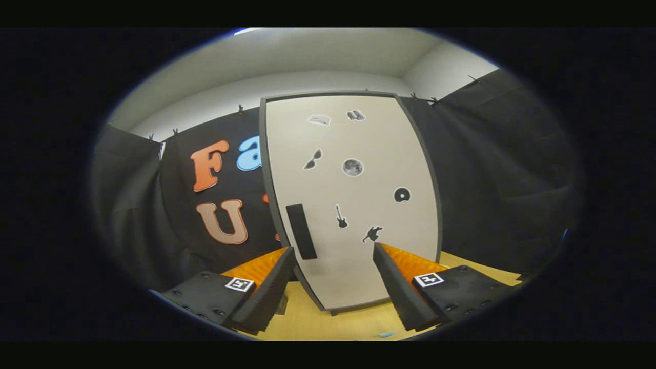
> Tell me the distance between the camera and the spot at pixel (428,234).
0.383 m, roughly.
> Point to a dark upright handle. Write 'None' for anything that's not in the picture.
(301,232)
